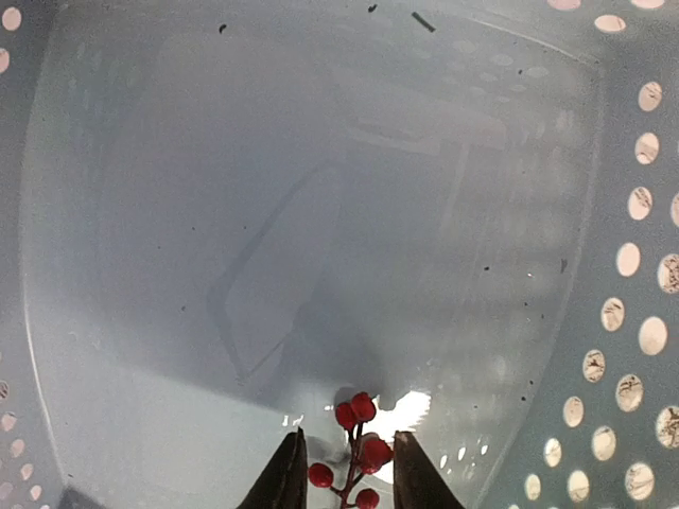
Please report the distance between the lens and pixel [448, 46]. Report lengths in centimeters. 9cm
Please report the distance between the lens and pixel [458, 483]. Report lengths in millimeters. 114mm
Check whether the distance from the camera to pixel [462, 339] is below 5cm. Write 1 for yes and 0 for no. 0
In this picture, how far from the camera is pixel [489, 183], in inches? 4in
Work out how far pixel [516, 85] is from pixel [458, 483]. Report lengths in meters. 0.14m
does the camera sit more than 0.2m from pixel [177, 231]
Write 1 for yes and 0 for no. 0
